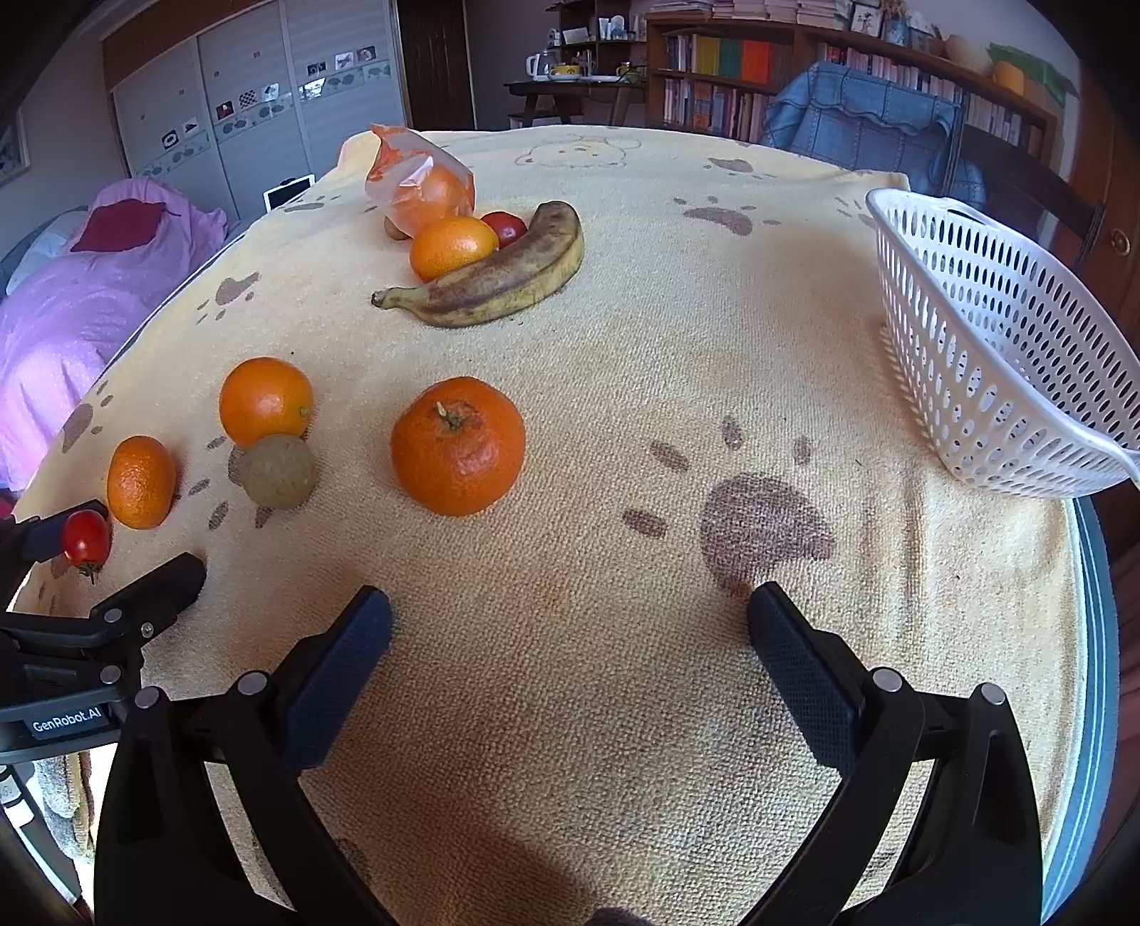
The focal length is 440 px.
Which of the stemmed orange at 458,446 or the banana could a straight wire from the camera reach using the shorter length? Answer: the stemmed orange
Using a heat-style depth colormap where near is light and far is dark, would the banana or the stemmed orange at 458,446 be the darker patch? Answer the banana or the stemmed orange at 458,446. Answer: the banana
